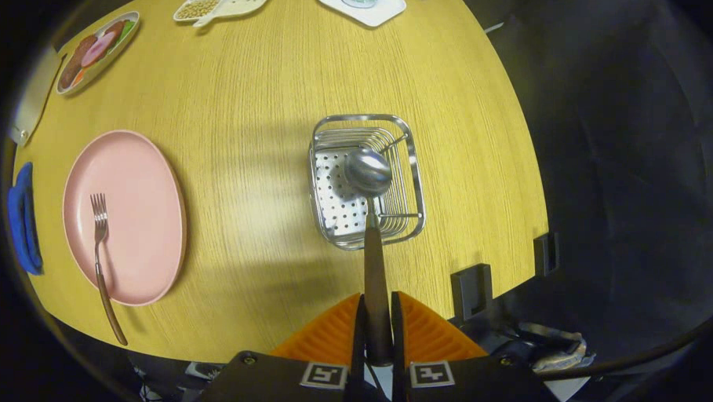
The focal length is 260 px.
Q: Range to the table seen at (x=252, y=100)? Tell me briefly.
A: I'd estimate 260 mm.
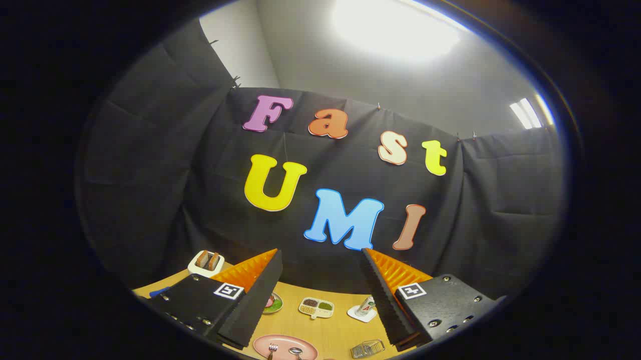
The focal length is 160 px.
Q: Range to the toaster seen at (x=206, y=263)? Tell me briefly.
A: I'd estimate 403 mm.
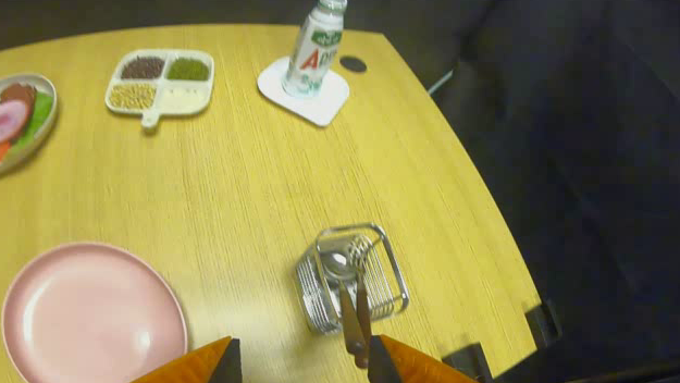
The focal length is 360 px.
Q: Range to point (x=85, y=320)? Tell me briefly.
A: I'd estimate 262 mm.
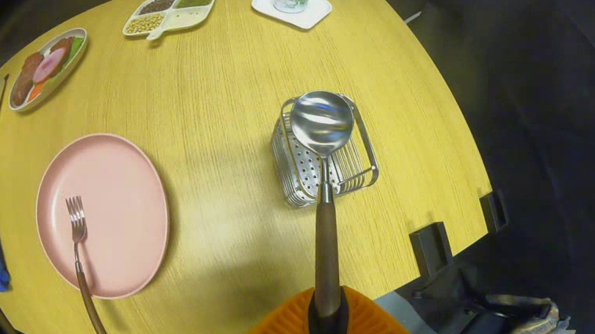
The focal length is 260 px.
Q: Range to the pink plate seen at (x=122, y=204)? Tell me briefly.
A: I'd estimate 246 mm.
